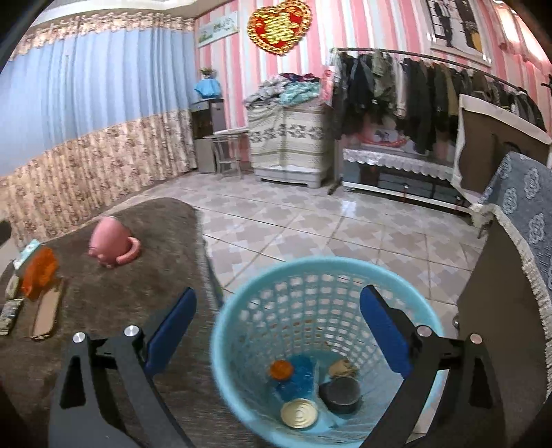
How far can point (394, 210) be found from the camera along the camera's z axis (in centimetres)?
152.3

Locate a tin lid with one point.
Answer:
(298, 412)

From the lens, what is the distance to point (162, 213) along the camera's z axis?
434 mm

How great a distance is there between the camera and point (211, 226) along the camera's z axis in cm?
145.0

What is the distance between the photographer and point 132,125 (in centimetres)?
194.3

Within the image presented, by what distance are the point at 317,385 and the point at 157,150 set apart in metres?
2.95

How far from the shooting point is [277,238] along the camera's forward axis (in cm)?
127.7

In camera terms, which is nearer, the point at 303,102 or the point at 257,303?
the point at 257,303

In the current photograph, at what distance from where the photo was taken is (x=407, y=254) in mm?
1047

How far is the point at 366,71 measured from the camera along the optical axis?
1.23 m

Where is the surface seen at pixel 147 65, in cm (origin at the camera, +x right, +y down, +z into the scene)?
(-165.5, -206.0, 173.6)

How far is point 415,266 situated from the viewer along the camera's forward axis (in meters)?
0.95

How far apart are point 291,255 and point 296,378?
0.83m

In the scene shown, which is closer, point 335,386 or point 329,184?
point 335,386

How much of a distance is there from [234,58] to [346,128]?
1870mm

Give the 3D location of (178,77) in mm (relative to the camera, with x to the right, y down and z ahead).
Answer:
(-1378, -2068, 2183)

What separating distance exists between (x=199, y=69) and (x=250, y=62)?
79.6 cm

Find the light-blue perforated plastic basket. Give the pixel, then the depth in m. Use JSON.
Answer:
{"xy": [320, 348], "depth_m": 0.364}

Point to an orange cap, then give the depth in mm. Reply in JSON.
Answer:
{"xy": [282, 369], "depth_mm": 314}

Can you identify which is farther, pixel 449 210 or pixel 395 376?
pixel 449 210
